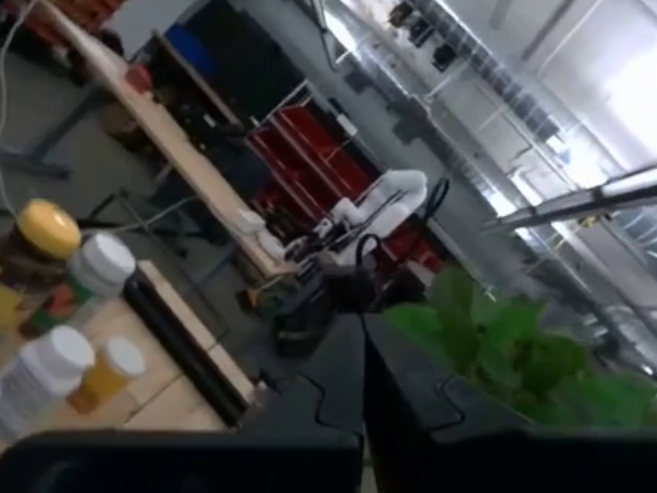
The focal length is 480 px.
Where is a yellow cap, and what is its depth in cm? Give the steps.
Position in the image: (49, 228)
Edges: (26, 208), (74, 249)
Span in the image = sqrt((74 - 26)^2 + (249 - 208)^2) = 63 px
True span: about 4.6 cm
Depth = focal length * true span / span in the image = 480 * 4.6 / 63 = 35.0 cm
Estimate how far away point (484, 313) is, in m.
0.27
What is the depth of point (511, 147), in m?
4.21
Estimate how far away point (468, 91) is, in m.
4.28
